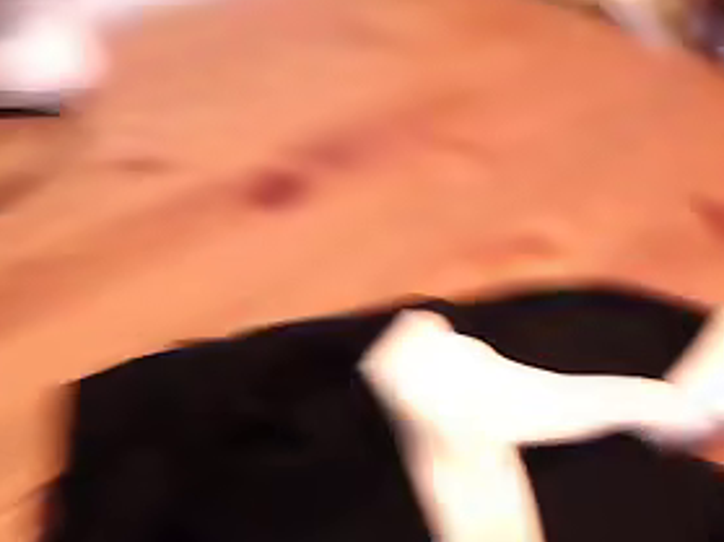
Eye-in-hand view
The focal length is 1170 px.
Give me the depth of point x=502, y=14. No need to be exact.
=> 0.89 metres
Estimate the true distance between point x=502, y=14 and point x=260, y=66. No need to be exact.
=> 0.20 metres
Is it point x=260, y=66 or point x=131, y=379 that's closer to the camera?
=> point x=131, y=379
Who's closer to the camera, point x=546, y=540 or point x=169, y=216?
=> point x=546, y=540
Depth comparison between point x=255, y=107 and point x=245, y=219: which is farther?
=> point x=255, y=107
